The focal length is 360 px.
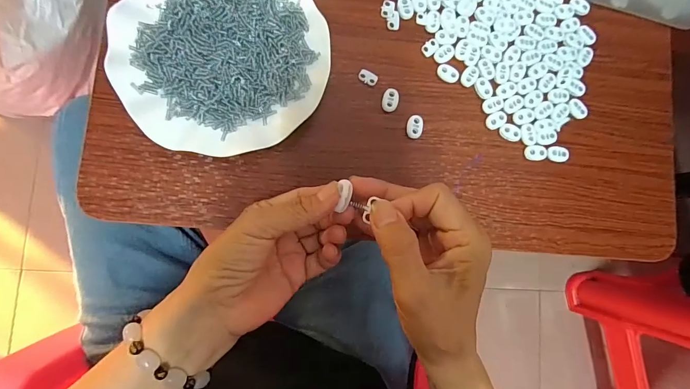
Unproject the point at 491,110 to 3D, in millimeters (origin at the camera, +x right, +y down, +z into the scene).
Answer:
(147, -85, 361)

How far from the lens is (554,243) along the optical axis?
0.360 m

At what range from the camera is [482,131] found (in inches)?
14.26

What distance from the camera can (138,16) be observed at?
31.2 cm

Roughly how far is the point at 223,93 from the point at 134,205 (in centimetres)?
12.7

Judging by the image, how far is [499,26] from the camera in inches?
14.44

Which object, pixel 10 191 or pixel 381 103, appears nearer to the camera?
pixel 381 103

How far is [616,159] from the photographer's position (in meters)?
0.371

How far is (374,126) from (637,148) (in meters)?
0.278

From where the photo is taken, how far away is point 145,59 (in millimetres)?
309

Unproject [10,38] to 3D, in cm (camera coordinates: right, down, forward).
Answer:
(-49.2, -22.9, 52.6)

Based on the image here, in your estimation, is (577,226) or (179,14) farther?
(577,226)

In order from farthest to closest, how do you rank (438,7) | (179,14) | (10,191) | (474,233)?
1. (10,191)
2. (438,7)
3. (179,14)
4. (474,233)

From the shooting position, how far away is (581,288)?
886mm

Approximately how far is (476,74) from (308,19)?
0.173 metres

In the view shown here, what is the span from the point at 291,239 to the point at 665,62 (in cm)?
45.3

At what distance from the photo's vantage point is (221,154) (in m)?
0.303

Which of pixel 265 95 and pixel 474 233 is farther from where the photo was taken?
pixel 265 95

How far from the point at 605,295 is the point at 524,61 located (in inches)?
29.23

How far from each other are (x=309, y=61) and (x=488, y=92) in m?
0.181

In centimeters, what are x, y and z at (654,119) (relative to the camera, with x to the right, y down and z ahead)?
(32.9, -8.0, 38.2)

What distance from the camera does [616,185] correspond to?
371 millimetres

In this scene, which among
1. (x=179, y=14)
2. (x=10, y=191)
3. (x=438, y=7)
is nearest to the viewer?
(x=179, y=14)
